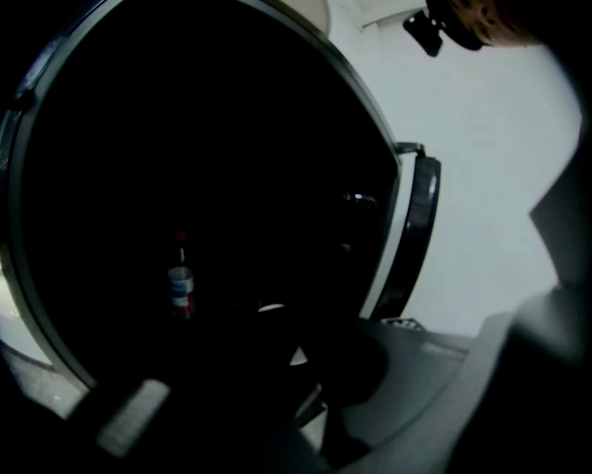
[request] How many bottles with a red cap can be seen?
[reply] There is one bottle with a red cap.
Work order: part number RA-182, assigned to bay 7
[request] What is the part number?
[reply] RA-182
[request] Estimate how far from the lens the small bottle seen at (180, 288) is. Give it in cm.
[reply] Roughly 24.1cm from the viewpoint.
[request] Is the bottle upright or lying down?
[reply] The bottle is standing upright.
[request] Along the viewing direction, how far away is the point at (415, 185), in cm?
[reply] Around 17.3cm.
[request] Say the depth of the point at (420, 271). Give it in cm.
[reply] I'd estimate 17.2cm.
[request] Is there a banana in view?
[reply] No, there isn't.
